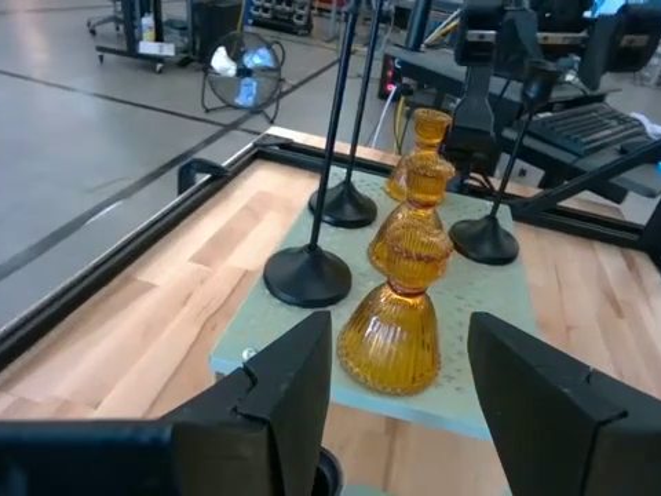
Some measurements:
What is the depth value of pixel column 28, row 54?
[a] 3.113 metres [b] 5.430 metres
[a]

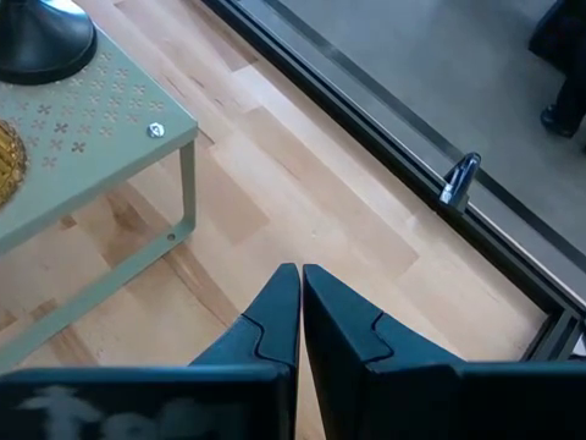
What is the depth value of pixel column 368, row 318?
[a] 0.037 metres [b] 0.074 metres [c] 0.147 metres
[b]

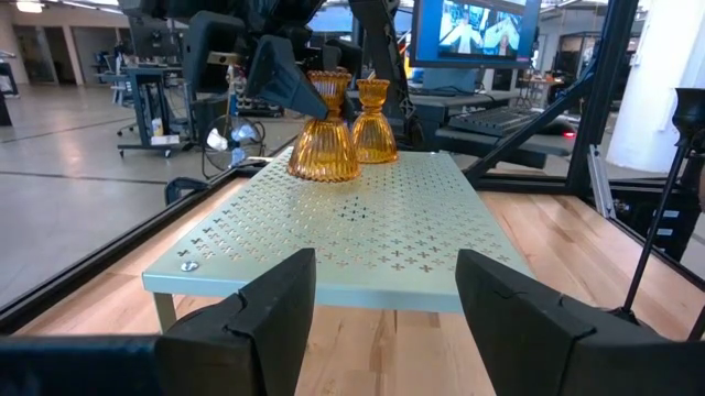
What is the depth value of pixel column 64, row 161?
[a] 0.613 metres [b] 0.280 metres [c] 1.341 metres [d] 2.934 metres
[d]

